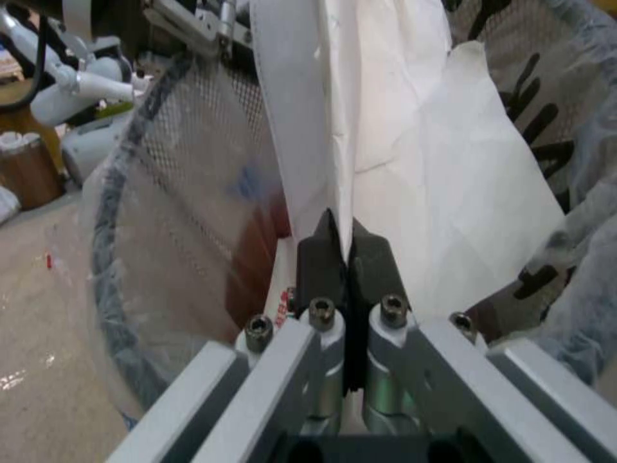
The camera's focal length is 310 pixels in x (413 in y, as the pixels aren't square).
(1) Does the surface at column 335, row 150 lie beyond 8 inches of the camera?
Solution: no
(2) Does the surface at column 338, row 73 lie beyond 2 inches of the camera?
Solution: yes
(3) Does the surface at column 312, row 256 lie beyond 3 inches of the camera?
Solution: yes
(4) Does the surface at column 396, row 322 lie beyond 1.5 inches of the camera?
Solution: yes
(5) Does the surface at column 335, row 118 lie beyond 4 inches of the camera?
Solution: yes
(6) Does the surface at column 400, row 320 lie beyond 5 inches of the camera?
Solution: no
